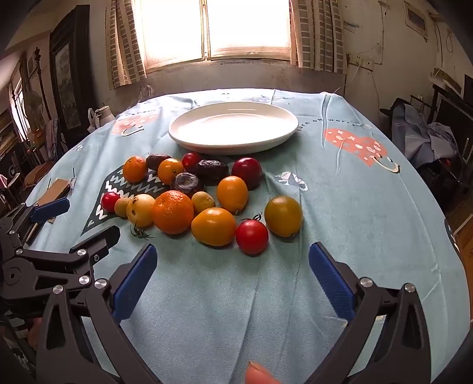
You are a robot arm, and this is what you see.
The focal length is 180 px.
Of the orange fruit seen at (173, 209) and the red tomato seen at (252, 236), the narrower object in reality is the red tomato.
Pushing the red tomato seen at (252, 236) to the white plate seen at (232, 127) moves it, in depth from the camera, farther
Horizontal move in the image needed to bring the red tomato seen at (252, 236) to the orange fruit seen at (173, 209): left.
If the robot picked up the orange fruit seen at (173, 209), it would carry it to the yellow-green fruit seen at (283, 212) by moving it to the right in the frame.
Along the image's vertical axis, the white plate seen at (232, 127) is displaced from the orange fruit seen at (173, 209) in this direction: up.
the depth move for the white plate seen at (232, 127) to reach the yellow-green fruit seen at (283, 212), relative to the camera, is closer
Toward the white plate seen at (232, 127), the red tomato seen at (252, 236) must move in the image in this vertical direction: up.
